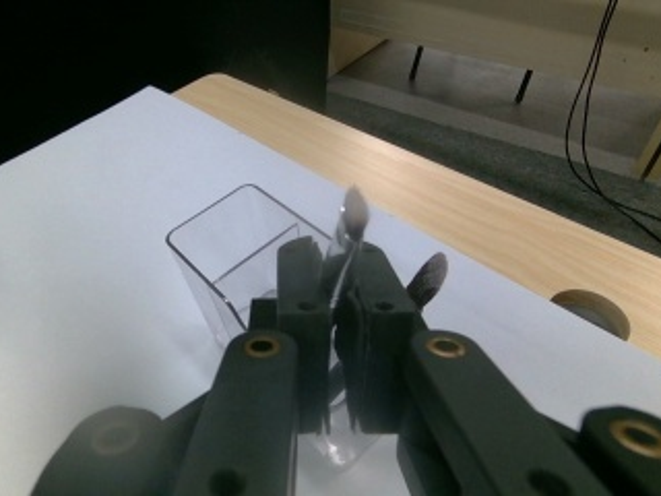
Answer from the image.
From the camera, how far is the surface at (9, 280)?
The depth is 13.9 inches.
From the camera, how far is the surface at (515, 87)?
The depth is 67.4 inches.
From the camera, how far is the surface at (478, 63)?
The depth is 73.0 inches.
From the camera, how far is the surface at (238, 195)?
The depth is 10.0 inches.
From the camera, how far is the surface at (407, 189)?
The depth is 16.9 inches.
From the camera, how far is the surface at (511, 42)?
The depth is 51.7 inches.
